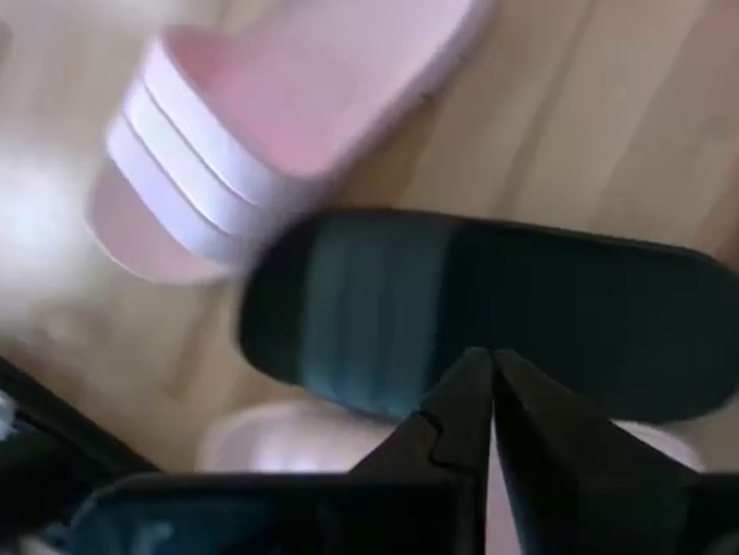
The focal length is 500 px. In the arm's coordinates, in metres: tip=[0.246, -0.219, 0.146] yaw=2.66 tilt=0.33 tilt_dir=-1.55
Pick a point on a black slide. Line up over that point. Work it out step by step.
Black slide: pixel (504, 315)
Going straight down, the gripper lands at: (510, 309)
Error right in the image ≈ -0.004 m
Error up in the image ≈ -0.002 m
Image right, in the arm's axes = (cos(yaw), sin(yaw)) = (cos(2.66), sin(2.66)) = (-0.886, 0.463)
Image up, in the arm's axes = (-sin(yaw), cos(yaw)) = (-0.463, -0.886)
Move = error right × image right + error up × image up = -0.004 × (-0.886, 0.463) + (-0.002) × (-0.463, -0.886) = (0.004, 0.000) m
Target = tip + move = (0.246, -0.219) + (0.004, 0.000) = (0.250, -0.219) m
Distance to move = √(0.004² + 0.000²) = 0.004 m
Lined up before the move (within 0.02 m)? 0.004 < 0.02, so yes
